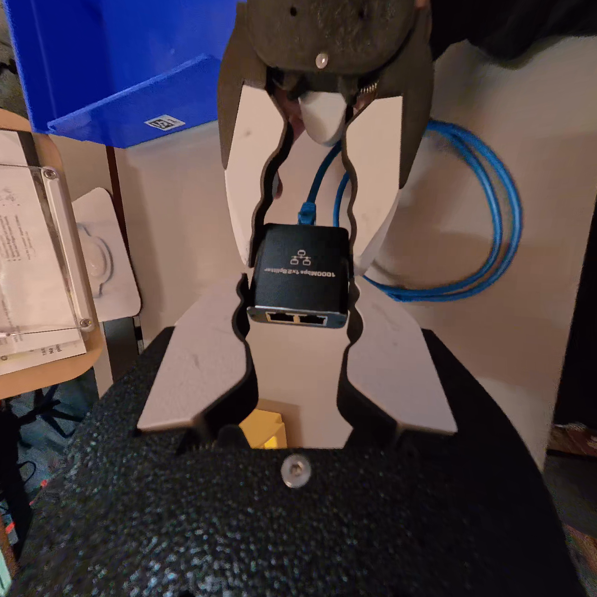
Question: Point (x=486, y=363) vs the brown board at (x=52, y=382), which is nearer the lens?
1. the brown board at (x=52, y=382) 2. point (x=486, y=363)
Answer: 2.

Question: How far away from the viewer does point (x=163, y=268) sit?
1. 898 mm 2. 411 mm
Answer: 2.

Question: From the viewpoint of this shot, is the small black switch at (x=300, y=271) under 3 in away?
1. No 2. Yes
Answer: 1.

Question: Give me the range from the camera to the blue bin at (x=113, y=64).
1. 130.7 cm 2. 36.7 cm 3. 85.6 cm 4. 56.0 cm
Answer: 2.

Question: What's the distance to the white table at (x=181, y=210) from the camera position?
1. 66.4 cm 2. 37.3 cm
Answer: 2.

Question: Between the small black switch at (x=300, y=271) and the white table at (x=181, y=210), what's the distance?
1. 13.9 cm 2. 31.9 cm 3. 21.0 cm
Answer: 2.

